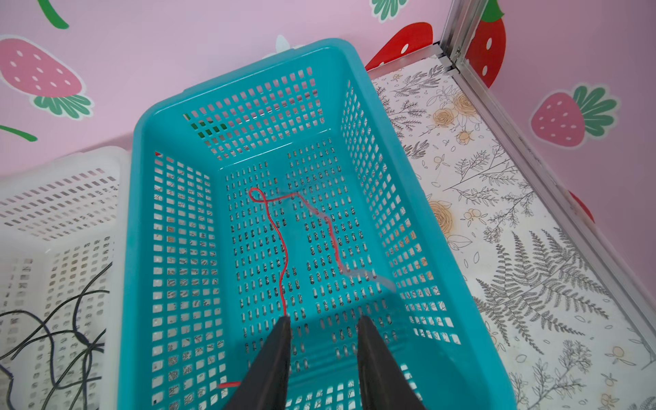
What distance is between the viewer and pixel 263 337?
0.260 m

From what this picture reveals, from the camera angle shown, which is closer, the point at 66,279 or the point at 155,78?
the point at 155,78

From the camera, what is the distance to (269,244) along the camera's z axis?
29.7 centimetres

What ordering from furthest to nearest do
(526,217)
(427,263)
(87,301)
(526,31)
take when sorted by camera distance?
(87,301) > (526,31) > (526,217) > (427,263)

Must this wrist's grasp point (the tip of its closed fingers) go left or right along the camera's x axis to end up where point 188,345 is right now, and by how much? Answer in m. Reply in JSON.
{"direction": "left", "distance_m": 0.128}

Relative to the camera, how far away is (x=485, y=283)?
24.7 cm

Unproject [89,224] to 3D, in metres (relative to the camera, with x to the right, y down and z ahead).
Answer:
(-0.335, 0.033, 0.327)

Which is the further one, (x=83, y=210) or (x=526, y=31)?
(x=83, y=210)

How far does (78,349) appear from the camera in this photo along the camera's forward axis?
285 millimetres

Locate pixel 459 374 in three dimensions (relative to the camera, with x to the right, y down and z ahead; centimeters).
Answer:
(9.7, 11.7, 16.4)

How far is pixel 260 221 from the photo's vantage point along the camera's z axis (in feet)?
1.014

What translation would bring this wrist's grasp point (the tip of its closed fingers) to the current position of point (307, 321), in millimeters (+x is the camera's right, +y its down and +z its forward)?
(-17, 78, 164)

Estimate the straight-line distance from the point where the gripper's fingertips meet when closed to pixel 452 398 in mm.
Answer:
137

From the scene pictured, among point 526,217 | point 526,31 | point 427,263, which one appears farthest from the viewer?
point 526,31

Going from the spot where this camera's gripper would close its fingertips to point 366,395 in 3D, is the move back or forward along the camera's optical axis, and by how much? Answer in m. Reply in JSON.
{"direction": "back", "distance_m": 0.019}

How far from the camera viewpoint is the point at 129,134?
0.355m

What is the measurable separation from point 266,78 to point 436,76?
0.251 meters

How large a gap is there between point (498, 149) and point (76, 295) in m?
0.588

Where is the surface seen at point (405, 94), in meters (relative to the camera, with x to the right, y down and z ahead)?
(0.122, -0.148, 0.344)

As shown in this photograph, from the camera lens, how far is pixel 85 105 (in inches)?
11.90

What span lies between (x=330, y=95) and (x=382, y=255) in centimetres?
19.7

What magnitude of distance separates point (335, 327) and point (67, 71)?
0.411 m

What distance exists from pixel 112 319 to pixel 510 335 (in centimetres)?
36.6

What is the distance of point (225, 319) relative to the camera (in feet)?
0.871

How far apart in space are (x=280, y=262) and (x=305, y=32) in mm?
289

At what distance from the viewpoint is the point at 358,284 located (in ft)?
0.863

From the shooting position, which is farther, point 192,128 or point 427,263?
point 192,128
